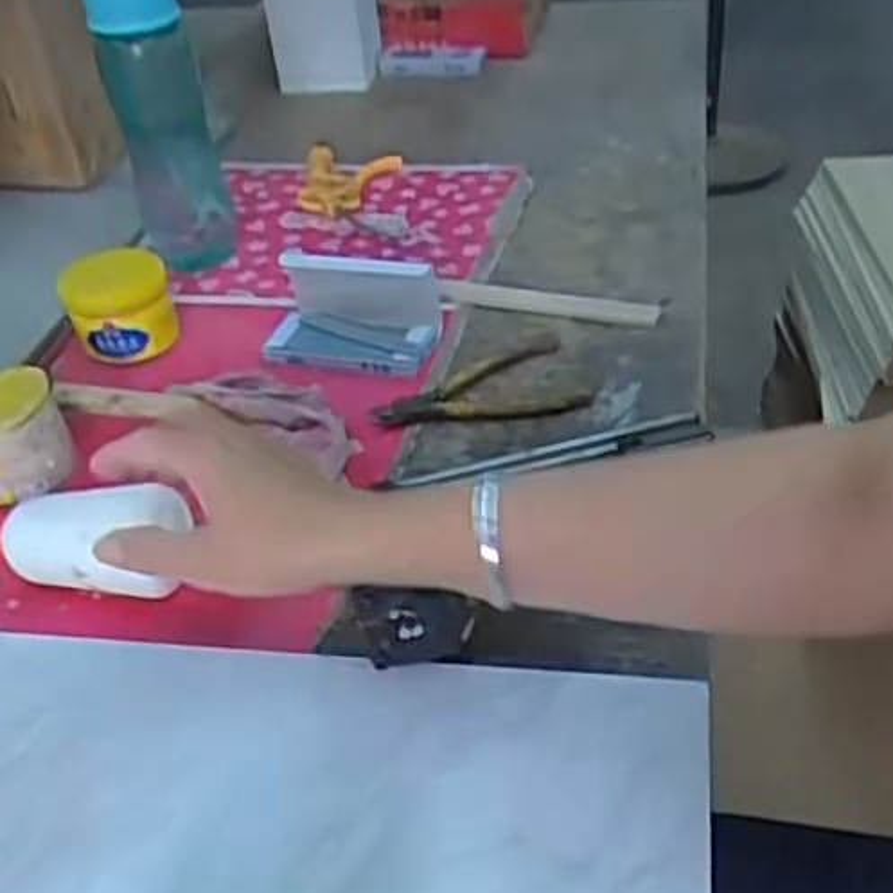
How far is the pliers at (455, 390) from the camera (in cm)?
74.6
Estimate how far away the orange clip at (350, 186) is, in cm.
104.2
